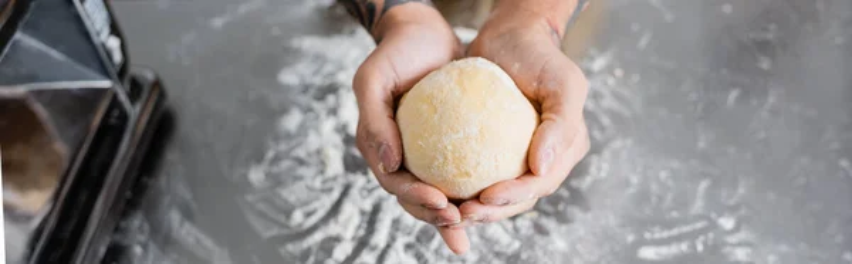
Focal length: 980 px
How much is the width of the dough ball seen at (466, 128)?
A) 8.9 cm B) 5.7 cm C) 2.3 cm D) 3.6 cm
A
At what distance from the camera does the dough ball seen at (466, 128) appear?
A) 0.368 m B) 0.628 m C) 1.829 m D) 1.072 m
B
